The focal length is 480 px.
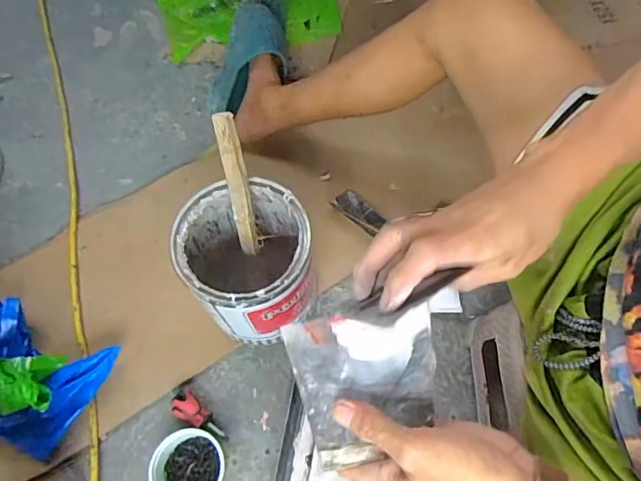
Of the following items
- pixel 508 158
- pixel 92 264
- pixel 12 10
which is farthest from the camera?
pixel 12 10

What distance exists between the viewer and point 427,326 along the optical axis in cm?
33.4

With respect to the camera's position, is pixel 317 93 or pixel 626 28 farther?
pixel 626 28

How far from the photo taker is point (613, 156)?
0.320 meters

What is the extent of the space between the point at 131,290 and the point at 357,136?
45.5 cm

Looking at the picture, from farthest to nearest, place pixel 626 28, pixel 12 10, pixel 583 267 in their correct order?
pixel 12 10 > pixel 626 28 > pixel 583 267

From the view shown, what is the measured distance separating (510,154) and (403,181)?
1.026ft

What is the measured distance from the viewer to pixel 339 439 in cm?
31.9

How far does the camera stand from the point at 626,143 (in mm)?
319

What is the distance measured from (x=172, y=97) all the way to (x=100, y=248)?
32.9 centimetres

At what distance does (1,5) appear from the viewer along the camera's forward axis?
1.046 metres

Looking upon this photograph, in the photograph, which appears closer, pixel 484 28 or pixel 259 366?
pixel 484 28

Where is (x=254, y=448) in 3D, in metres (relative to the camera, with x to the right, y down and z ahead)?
(-0.091, 0.288, 0.669)

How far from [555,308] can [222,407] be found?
18.49 inches

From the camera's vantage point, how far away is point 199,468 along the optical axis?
0.650 m

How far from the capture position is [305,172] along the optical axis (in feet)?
2.717

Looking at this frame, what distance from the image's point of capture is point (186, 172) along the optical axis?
85.7 cm

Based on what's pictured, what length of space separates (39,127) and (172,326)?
0.465 metres

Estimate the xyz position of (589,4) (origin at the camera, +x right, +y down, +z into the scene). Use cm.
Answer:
(54.6, -47.9, 96.3)

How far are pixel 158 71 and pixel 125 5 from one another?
0.208m

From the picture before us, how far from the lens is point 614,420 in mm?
351

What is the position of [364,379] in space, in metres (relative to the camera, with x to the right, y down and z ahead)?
(0.031, 0.096, 0.332)

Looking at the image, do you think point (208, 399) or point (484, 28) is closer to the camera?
point (484, 28)
